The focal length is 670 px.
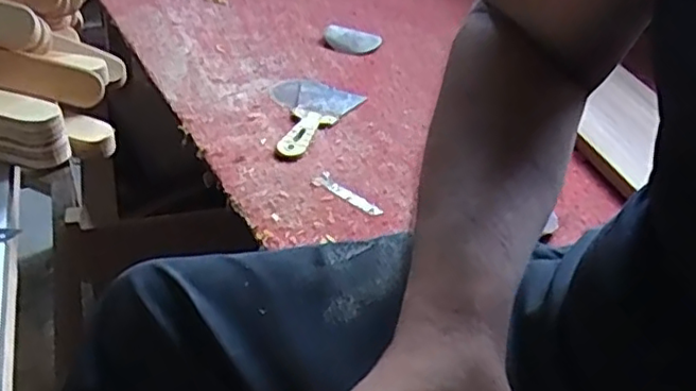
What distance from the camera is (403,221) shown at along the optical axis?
2.509 feet

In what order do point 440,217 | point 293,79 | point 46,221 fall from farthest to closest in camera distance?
1. point 46,221
2. point 293,79
3. point 440,217

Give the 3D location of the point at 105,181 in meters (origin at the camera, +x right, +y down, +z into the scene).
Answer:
(-0.351, -0.021, 0.974)

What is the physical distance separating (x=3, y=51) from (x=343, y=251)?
0.412 meters

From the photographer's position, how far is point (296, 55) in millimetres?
1107

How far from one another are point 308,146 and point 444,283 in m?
0.591

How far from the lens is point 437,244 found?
1.037 feet

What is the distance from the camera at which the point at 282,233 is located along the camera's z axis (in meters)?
0.723

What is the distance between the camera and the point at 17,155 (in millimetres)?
612

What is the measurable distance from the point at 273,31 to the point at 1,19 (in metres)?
0.580

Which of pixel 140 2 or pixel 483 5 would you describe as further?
pixel 140 2

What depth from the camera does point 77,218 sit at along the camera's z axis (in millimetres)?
992

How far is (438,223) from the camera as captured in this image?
0.327 metres

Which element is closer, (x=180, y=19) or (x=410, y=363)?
(x=410, y=363)

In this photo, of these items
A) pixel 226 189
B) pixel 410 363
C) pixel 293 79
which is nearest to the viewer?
pixel 410 363

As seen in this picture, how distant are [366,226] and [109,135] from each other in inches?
11.27

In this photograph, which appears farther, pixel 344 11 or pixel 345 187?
pixel 344 11

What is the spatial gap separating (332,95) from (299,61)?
0.138 meters

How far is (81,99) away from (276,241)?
0.824 ft

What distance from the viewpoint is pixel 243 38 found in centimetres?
114.8

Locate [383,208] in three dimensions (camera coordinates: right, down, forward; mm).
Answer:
(41, 15, 779)

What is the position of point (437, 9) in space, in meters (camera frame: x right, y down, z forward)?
(0.182, -0.379, 1.369)

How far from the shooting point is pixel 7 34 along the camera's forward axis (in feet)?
2.151
